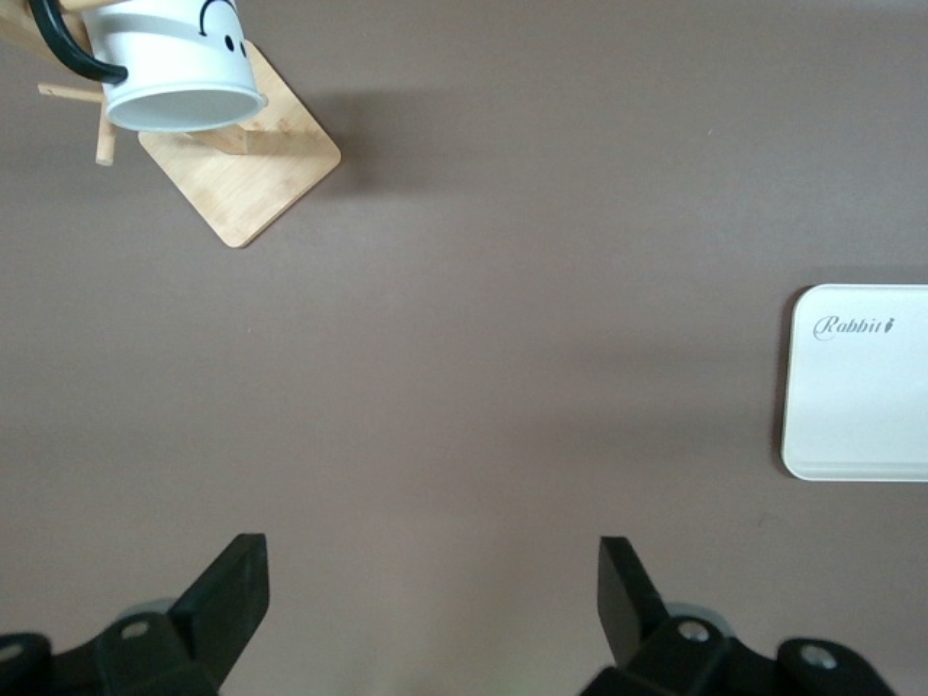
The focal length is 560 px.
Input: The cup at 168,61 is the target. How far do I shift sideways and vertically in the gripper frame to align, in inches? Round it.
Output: left by 6 inches; up by 9 inches
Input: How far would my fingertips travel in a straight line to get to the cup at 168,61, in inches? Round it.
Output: approx. 13 inches
